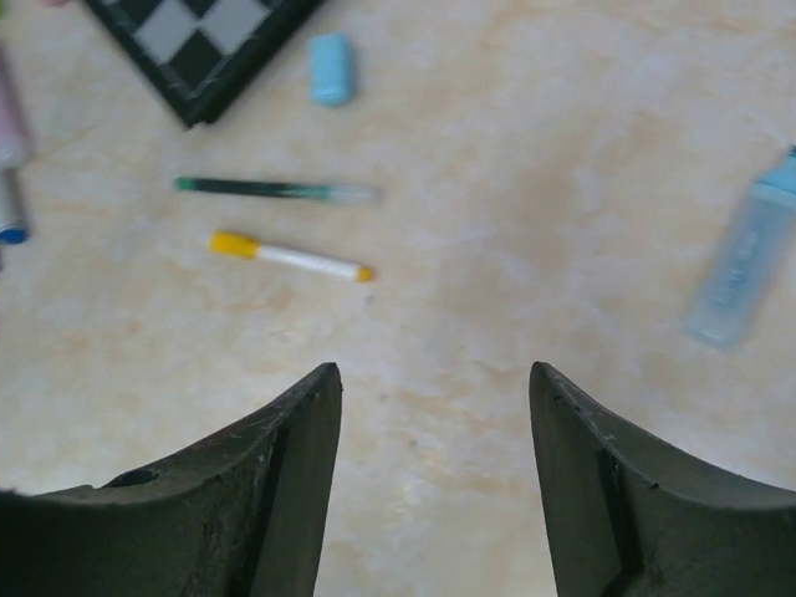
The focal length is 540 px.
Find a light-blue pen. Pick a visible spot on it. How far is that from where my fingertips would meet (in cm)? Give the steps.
Where the fingertips would meet: pixel (436, 376), depth ≈ 14.9 cm
Light-blue pen: pixel (763, 224), depth ≈ 24.5 cm
Forward = object depth − fingertip depth = 24.5 − 14.9 = 9.6 cm
Right of the fingertips ≈ 14.7 cm
Down from the fingertips ≈ -5.6 cm
Total distance = √(forward² + right² + down²) = √(9.6² + 14.7² + (-5.6)²) = 18.4 cm
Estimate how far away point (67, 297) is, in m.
0.372
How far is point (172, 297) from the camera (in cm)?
34.7
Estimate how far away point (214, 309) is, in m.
0.337
